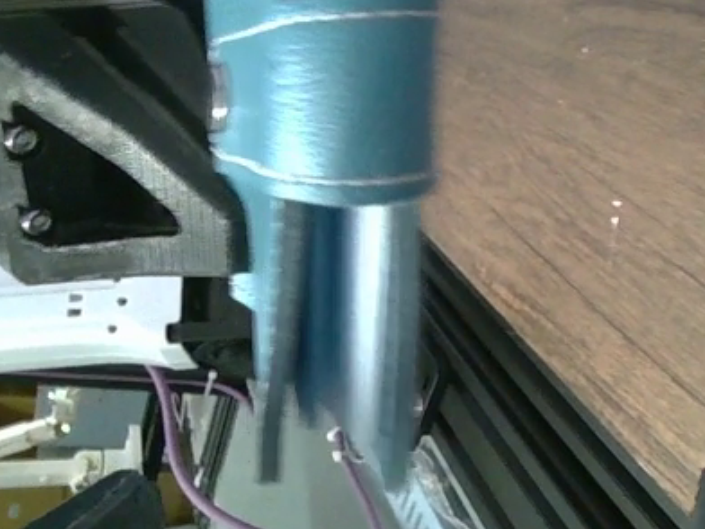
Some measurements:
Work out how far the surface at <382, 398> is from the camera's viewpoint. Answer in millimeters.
98 millimeters

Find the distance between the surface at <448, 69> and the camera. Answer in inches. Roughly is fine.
20 inches

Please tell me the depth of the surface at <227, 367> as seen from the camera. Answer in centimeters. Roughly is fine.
47 centimeters

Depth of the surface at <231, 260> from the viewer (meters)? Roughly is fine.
0.15 meters

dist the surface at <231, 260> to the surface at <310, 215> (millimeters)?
55 millimeters

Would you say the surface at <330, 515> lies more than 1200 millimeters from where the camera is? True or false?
false

